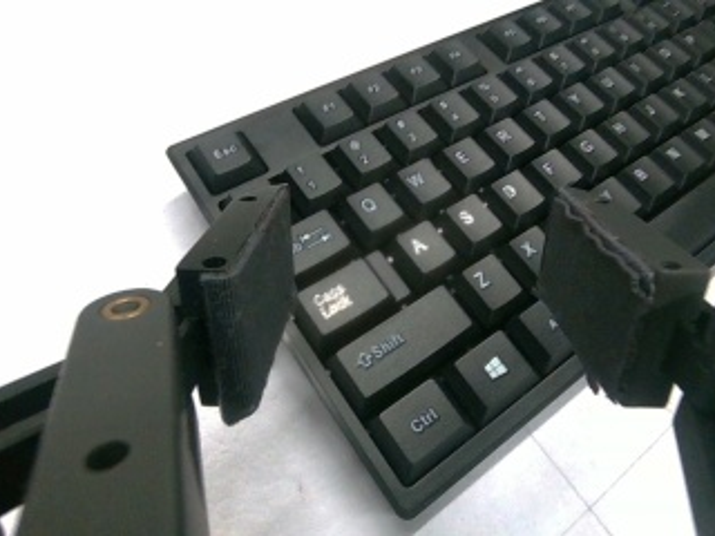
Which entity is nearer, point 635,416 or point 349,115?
point 635,416

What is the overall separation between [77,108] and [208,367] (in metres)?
0.15

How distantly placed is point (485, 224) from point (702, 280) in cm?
7.6

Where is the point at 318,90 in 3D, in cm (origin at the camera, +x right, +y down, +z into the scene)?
(-1.3, -6.2, 16.9)

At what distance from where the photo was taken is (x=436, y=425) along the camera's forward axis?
117 millimetres

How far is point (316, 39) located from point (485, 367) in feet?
0.53

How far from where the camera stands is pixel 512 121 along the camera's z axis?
0.543ft

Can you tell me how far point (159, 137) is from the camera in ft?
0.58

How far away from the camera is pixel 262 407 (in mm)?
133

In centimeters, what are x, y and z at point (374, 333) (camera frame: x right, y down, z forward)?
(0.5, 1.7, 12.6)

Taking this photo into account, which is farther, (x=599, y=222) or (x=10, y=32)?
(x=10, y=32)

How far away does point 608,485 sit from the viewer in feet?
0.42

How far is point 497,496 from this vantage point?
0.412 ft

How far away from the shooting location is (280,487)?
12.4 cm

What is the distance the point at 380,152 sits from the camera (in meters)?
0.15

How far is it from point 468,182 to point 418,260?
34mm

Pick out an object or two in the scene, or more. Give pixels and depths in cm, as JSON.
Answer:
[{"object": "keyboard", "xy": [494, 211], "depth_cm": 15.2}]

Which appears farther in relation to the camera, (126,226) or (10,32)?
(10,32)
